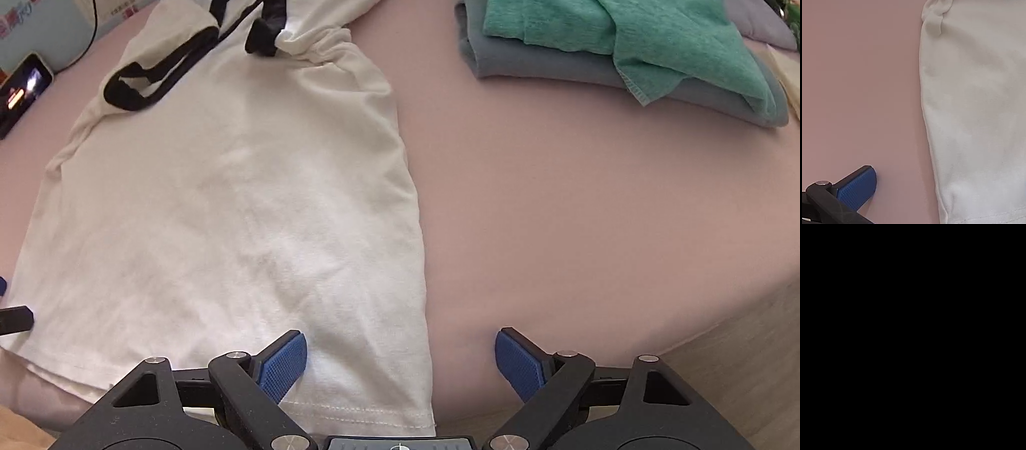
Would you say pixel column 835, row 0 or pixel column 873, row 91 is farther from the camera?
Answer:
pixel column 835, row 0
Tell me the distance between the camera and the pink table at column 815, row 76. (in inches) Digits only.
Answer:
7.5
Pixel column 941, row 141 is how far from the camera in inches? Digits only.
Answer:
6.1
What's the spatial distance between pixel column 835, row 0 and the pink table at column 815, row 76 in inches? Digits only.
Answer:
3.9
